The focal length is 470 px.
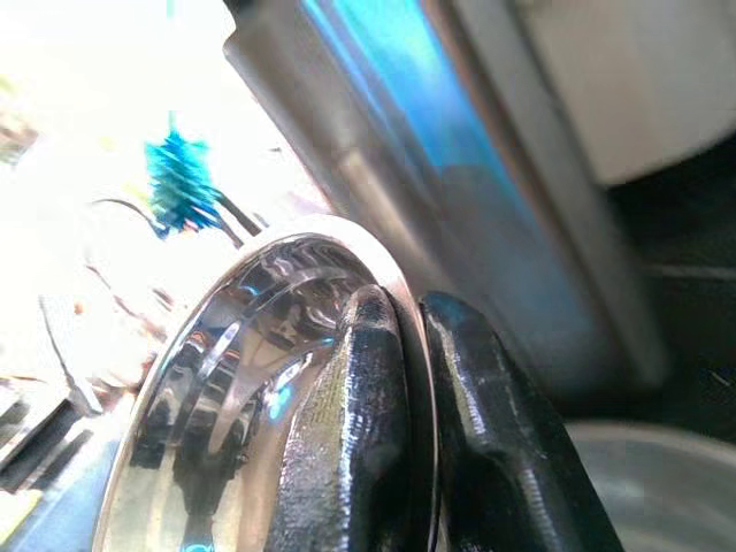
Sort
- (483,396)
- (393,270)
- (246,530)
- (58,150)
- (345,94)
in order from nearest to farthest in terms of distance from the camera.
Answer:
(483,396), (393,270), (246,530), (345,94), (58,150)

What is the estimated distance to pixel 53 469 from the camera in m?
0.64

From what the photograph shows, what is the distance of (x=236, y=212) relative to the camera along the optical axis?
38.4cm

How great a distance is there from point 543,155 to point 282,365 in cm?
12.6

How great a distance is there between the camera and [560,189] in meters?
0.18

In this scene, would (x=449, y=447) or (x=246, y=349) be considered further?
(x=246, y=349)

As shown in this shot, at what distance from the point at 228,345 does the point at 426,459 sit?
0.12 m

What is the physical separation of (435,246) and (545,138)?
63mm

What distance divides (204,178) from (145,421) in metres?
0.25

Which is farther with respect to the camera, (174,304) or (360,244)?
(174,304)

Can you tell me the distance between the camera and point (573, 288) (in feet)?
0.65

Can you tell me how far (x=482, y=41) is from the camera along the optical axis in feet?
0.52

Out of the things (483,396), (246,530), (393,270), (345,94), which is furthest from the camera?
(345,94)

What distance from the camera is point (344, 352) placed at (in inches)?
2.69

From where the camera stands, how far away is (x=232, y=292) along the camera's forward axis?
162mm

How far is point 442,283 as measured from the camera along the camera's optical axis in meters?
0.21

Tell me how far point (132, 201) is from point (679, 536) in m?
0.61

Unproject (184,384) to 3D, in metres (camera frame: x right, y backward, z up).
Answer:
(-0.066, -0.166, -0.044)

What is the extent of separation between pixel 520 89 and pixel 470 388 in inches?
5.36

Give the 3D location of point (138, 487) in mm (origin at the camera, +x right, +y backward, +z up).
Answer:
(-78, -154, -76)

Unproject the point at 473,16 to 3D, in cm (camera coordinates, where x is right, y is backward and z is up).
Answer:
(3.7, -15.4, 8.5)

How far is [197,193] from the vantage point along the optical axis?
14.59 inches

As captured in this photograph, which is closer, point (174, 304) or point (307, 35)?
point (307, 35)
